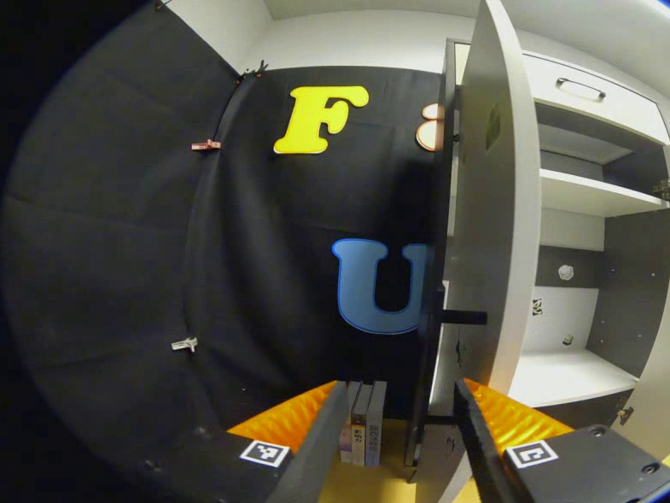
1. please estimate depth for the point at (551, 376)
39.8 cm
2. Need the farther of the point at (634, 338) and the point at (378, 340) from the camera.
The point at (378, 340)
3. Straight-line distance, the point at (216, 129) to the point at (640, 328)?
129.0 cm
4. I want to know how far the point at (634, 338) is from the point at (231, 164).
119.8 cm
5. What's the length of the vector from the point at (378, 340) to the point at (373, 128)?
72.3 cm
